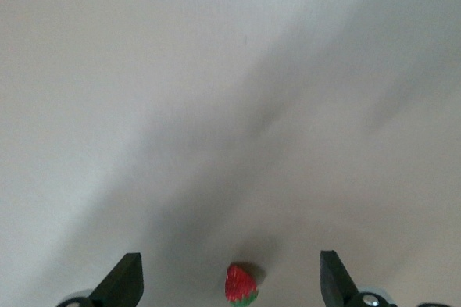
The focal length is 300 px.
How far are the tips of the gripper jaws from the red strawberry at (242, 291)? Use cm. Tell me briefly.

The red strawberry at (242, 291) lies roughly 14.4cm from the fingertips.

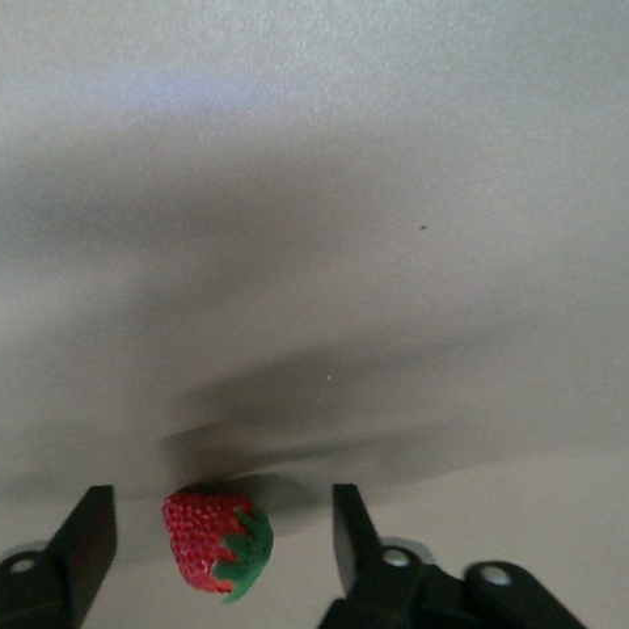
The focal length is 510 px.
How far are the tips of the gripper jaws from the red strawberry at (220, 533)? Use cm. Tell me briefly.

The red strawberry at (220, 533) lies roughly 1.0cm from the fingertips.

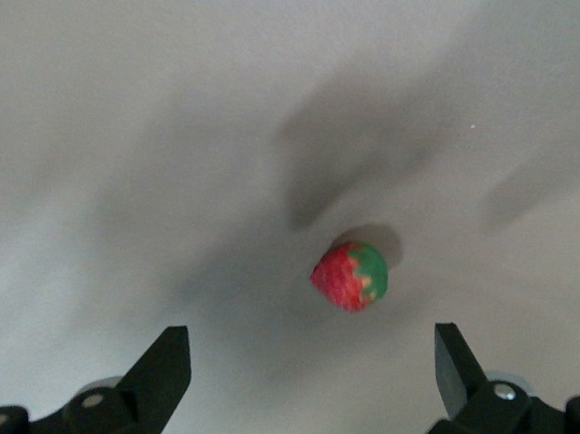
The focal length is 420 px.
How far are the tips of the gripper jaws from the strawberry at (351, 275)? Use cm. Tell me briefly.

The strawberry at (351, 275) lies roughly 3.6cm from the fingertips.

